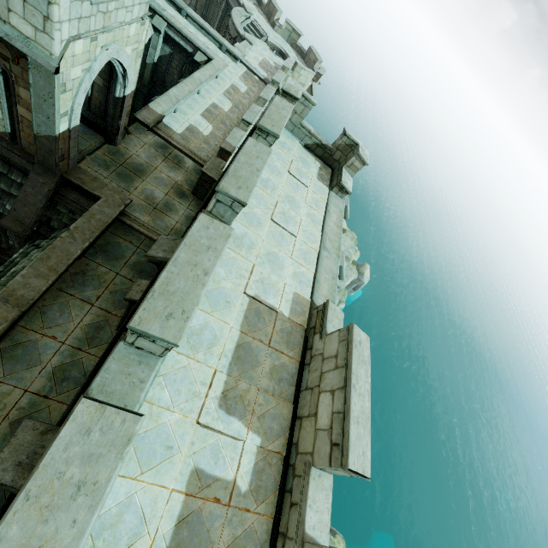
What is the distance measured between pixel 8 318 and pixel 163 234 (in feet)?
17.6

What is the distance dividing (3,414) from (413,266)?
8613 cm

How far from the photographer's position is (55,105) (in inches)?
277

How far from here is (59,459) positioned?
2.39 metres

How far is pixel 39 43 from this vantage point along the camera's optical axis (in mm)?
6062

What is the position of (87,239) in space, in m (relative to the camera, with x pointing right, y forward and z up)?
(-5.81, 8.55, 1.08)

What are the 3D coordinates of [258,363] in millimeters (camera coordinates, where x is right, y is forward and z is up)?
(-311, 5379, -1757)

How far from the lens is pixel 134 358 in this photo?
3.74 m

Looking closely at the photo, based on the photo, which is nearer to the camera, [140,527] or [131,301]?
[140,527]

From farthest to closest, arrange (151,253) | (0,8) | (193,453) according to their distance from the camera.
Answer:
(0,8) → (151,253) → (193,453)

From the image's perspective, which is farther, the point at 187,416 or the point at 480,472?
the point at 480,472

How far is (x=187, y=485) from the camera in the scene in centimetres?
390

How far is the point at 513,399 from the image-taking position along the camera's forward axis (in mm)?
76500

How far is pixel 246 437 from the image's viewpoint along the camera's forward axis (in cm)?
463

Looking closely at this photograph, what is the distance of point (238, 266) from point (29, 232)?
8.22m

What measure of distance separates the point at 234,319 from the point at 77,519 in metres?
3.56

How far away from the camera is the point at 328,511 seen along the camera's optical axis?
433 centimetres

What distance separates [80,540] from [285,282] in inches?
211

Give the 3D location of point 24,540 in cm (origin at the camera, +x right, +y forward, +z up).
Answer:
(-190, 208, -203)

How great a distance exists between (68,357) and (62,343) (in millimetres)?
415

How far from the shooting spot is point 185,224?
11.6m

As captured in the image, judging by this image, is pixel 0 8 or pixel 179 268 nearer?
pixel 179 268

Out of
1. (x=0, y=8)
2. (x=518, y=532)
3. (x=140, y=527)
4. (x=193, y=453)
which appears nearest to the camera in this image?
(x=140, y=527)
